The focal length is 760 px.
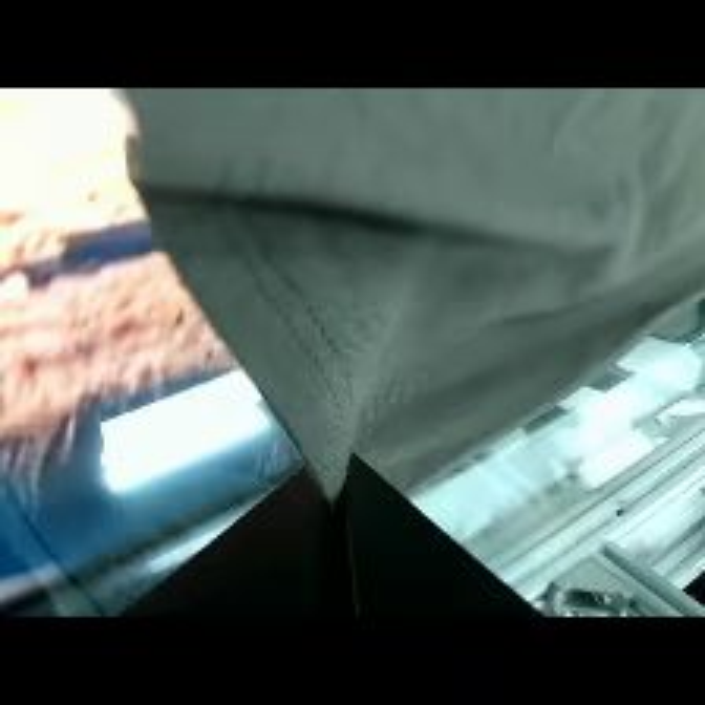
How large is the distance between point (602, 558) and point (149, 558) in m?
0.25

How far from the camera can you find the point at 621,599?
1.210 feet

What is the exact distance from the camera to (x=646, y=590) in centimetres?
36.8

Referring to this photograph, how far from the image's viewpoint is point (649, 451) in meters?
0.42

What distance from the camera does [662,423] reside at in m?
0.41

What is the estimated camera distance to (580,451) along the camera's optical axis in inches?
14.20

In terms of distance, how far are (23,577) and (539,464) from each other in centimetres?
22.4

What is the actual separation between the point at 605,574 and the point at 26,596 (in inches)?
11.15

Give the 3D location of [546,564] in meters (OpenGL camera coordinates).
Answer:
(0.110, -0.101, -0.382)

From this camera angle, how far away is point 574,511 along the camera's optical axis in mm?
393

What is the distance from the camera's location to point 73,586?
0.21 m

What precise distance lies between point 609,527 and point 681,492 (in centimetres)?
6.8

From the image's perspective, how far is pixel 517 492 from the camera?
1.117 feet

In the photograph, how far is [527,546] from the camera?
37.8 cm

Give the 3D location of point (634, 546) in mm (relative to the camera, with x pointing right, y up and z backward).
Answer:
(173, -103, -429)

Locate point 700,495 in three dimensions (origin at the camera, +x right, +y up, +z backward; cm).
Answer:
(24.5, -8.7, -49.8)

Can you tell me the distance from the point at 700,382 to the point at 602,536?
0.10 meters

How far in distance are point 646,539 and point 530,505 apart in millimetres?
147
